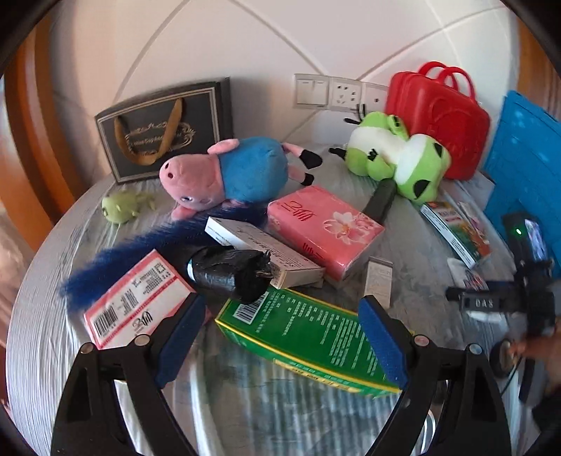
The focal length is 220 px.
I'm trying to tell which is farther from the camera, the spot at 231,93 or the spot at 281,129.
Options: the spot at 231,93 | the spot at 281,129
the spot at 281,129
Could you estimate how far the spot at 232,89 is from the camera?
Options: 22.7cm | 38.3cm
38.3cm
The spot at 446,249 nearer to the lens than the spot at 362,245?
Options: No | Yes
No
In terms of depth, which comes first from the camera: the spot at 360,119 or the spot at 303,344?
Options: the spot at 360,119 | the spot at 303,344
the spot at 303,344
If you stretched a string from the spot at 303,344 straight to the spot at 232,89, how long would it be?
Options: 101.4cm | 48.3cm
48.3cm
Now find how far the spot at 231,93 is from the spot at 446,249.
Options: 108.2cm | 74.6cm | 157.0cm | 51.4cm
51.4cm
